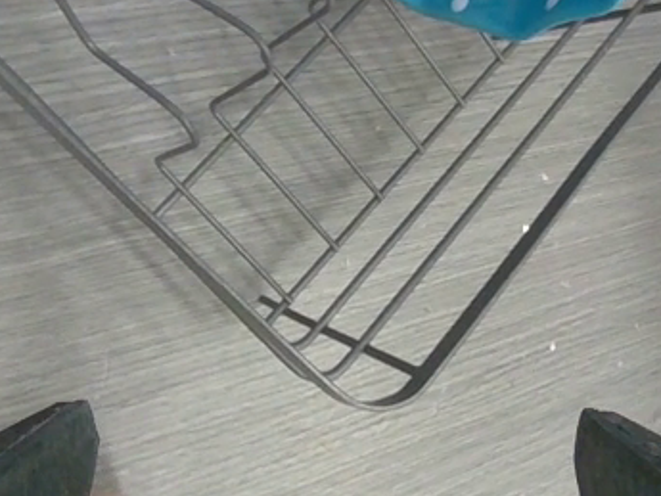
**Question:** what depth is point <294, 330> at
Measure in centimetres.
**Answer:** About 35.9 cm

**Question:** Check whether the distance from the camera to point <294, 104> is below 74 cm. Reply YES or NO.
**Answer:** YES

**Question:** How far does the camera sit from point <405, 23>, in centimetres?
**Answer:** About 38.1 cm

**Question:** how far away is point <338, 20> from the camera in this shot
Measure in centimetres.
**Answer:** About 37.2 cm

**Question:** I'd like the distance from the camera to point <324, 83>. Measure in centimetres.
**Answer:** About 36.8 cm

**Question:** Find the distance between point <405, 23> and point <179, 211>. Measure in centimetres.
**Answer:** About 13.5 cm

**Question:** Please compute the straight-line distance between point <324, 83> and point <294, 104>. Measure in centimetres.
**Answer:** About 1.8 cm

